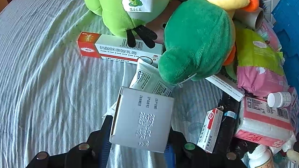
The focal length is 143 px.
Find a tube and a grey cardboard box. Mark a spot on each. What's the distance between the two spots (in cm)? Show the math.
Tube: pixel (149, 79), depth ≈ 21.1 cm
Grey cardboard box: pixel (143, 120), depth ≈ 8.2 cm
Offset in the image plane ≈ 3.2 cm
Depth offset = 21.1 - 8.2 = 12.9 cm
Distance = √(offset in the image plane² + depth offset²) = √(3.2² + 12.9²) = 13.3 cm
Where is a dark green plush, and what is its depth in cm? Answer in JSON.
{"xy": [198, 44], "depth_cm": 13.1}
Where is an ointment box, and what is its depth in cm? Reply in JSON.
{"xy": [121, 48], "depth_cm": 21.0}
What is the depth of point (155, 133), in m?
0.081
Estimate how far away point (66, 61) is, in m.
0.234
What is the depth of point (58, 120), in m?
0.190
